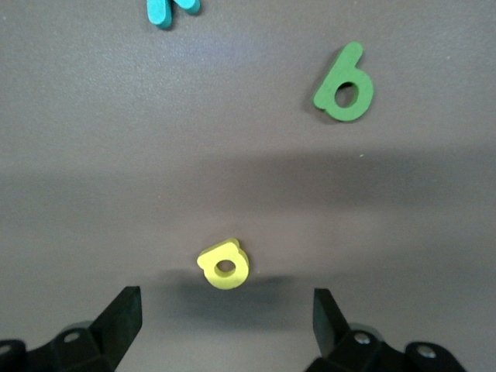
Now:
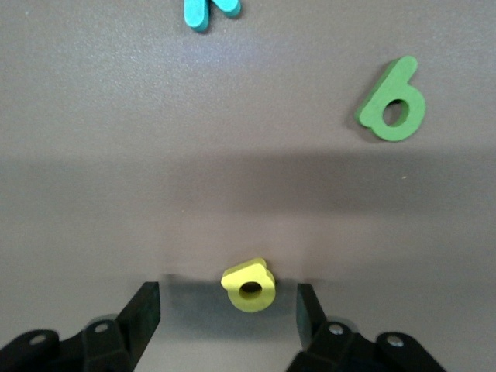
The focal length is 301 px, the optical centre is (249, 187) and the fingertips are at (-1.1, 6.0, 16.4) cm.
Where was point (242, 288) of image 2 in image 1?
[217, 266]
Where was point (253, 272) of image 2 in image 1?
[226, 251]
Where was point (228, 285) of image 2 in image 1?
[203, 264]
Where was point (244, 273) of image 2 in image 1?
[218, 253]
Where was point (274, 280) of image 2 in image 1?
[248, 259]
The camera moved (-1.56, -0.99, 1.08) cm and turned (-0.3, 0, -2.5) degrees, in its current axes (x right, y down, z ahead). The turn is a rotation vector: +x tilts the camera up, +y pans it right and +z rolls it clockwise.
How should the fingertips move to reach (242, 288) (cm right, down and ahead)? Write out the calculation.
Match in image 1: (217, 266)
Lens distortion: small
With the camera's turn undone = (217, 266) rotated by (0.3, 0, 2.5) degrees = (214, 263)
Disparity in x = 214 − 242 = -28 px
Pixels from centre = 214 − 249 = -35 px
Depth = (focal length × move right − pixels from centre × move ahead) / disparity = (301 × (-1.56) − (-35) × 1.08) / (-28) = (-469.56 − (-37.8)) / (-28) = -431.76 / (-28) = 15.4 cm
Right of the camera = (x − centre x) × depth / focal length = (242 − 249) × 15.4 / 301 = -0.4 cm
Down from the camera = (y − centre y) × depth / focal length = (288 − 187) × 15.4 / 301 = 5.2 cm
Offset = (right, down, depth) − fingertips = (-0.4, 5.2, 15.4) − (-1.1, 6.0, 16.4) = (0.7, -0.8, -1.0) cm
Between the fingers? yes
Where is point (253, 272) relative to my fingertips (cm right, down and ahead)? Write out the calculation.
Match in image 1: (226, 251)
Lens distortion: small
With the camera's turn undone = (226, 251) rotated by (0.3, 0, 2.5) degrees = (223, 248)
Disparity in x = 223 − 253 = -30 px
Pixels from centre = 223 − 249 = -26 px
Depth = (focal length × move right − pixels from centre × move ahead) / disparity = (301 × (-1.56) − (-26) × 1.08) / (-30) = (-469.56 − (-28.08)) / (-30) = -441.48 / (-30) = 14.7 cm
Right of the camera = (x − centre x) × depth / focal length = (253 − 249) × 14.7 / 301 = 0.2 cm
Down from the camera = (y − centre y) × depth / focal length = (272 − 187) × 14.7 / 301 = 4.2 cm
Offset = (right, down, depth) − fingertips = (0.2, 4.2, 14.7) − (-1.1, 6.0, 16.4) = (1.3, -1.8, -1.7) cm
Between the fingers? no
